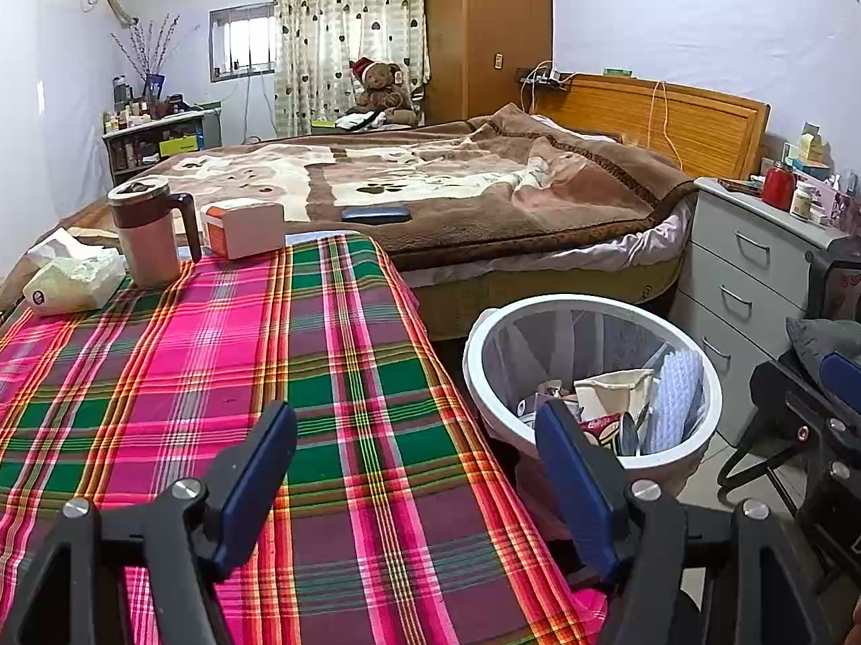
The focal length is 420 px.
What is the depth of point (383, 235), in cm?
73.1
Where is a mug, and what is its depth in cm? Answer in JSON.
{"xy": [148, 233], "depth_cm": 42.7}
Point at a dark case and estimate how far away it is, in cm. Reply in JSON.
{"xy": [377, 216], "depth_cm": 84.4}
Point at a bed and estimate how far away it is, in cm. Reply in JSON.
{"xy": [420, 186], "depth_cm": 109.3}
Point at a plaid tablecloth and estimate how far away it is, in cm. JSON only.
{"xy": [185, 374], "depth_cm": 32.2}
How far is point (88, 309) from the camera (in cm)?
40.3
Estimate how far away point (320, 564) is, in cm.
18.6
